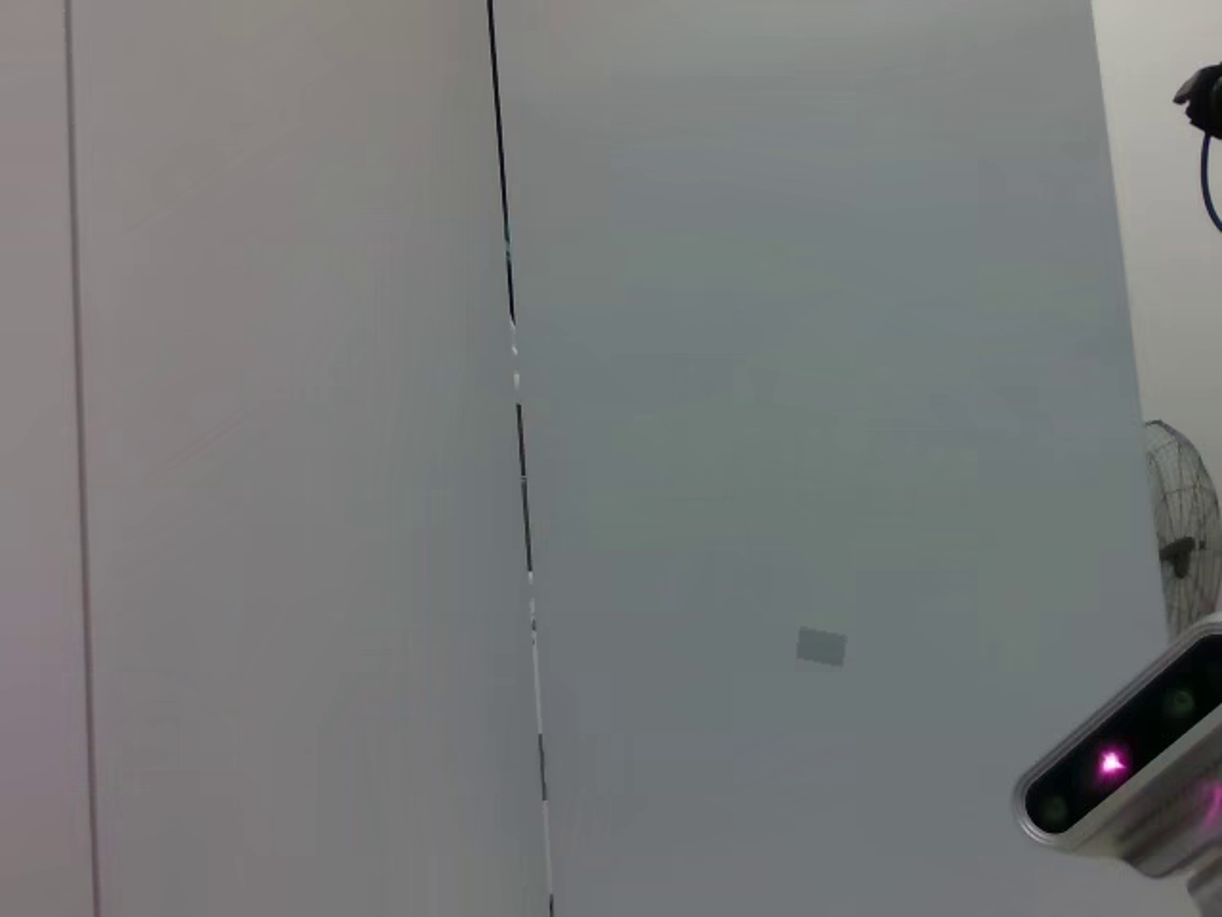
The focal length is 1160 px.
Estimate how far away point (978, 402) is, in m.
0.725
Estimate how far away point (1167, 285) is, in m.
2.423
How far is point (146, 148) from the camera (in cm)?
49.3
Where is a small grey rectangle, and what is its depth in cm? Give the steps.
Pixel: (821, 648)
Endpoints: (799, 643), (844, 651)
Apparent size = √((844 - 799)² + (651 - 643)²) = 46 px
Real size ≈ 2.8 cm
Distance from the camera = focal length × real size / apparent size = 1160 × 2.8 / 46 = 70.6 cm
